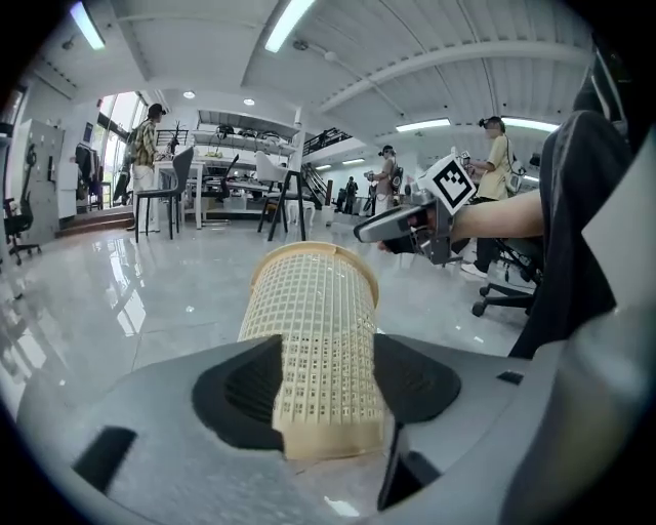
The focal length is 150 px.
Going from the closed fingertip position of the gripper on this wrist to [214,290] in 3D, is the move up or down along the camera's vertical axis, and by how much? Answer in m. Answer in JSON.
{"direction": "down", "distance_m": 0.072}

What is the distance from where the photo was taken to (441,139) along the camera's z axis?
3022 mm

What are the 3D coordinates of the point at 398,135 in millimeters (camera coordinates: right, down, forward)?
(1992, -3462, 3456)

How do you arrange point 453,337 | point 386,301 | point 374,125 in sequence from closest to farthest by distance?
point 453,337 → point 386,301 → point 374,125

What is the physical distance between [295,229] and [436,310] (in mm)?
1952

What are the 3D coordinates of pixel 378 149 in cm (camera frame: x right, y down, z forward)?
(170.5, -364.4, 438.2)

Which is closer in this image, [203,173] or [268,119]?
[203,173]

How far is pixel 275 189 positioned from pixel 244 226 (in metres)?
1.114

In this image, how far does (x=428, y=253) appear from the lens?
0.765 ft

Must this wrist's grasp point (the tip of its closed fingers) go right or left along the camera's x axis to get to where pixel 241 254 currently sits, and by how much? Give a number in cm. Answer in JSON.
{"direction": "left", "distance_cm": 56.7}

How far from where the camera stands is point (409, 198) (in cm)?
24.0

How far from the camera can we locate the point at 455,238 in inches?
9.06

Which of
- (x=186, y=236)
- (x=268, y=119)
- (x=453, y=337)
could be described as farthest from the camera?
(x=268, y=119)

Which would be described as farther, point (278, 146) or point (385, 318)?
point (278, 146)

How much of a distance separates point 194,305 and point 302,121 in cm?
398.1

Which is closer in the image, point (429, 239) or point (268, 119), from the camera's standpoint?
point (429, 239)

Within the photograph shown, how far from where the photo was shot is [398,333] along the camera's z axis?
43.2 centimetres

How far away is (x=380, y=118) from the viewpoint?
2964mm

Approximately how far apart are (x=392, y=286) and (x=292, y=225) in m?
2.108

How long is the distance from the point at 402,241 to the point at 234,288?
60.7 centimetres

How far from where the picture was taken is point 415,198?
0.714 ft

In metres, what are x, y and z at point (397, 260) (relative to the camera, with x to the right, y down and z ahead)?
(0.612, 0.021, 1.289)

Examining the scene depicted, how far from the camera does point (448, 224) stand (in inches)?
7.30

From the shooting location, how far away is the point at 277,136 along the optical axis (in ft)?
7.525

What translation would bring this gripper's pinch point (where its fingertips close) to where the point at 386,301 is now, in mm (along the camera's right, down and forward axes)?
(240, 128, 500)

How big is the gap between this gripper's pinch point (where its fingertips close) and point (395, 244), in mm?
222

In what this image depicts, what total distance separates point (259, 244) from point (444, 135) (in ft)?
16.076
